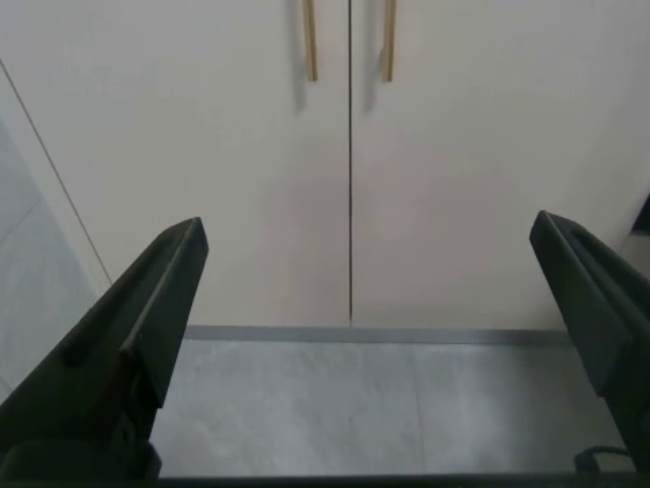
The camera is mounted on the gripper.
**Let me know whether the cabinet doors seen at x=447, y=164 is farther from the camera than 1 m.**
No.

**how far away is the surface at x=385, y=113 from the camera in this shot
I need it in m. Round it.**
0.54

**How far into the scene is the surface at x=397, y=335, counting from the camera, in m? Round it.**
0.93

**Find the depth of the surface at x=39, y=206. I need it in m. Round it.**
0.65

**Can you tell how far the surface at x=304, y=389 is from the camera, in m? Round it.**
0.86

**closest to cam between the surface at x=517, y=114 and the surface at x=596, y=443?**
surface at x=517, y=114

